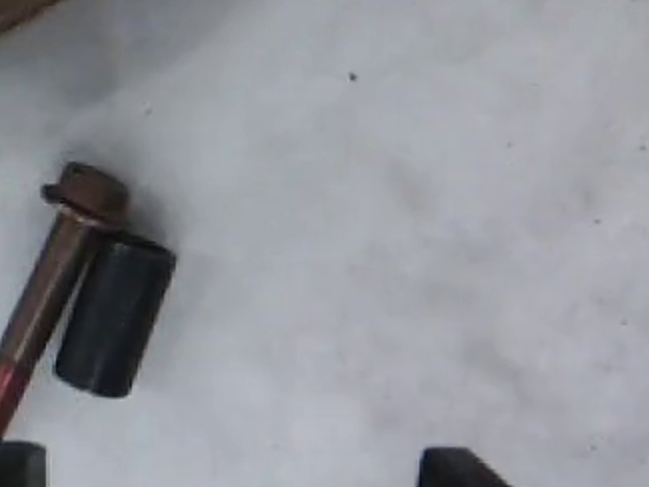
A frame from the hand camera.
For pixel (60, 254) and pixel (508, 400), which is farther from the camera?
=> Pixel (508, 400)
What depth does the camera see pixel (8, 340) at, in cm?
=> 20.8 cm
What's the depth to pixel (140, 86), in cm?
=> 21.5 cm
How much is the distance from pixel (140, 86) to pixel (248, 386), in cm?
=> 7.2 cm
